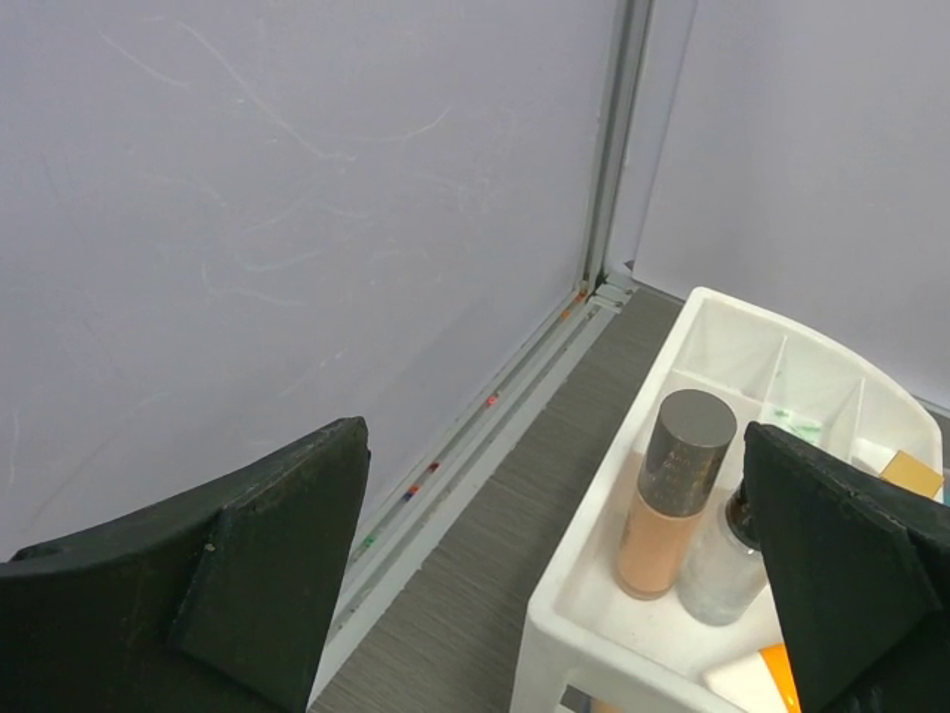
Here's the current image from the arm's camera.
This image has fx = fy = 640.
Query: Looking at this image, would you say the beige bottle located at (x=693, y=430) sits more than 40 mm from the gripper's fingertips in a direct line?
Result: yes
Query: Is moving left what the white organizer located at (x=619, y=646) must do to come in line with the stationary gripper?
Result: yes
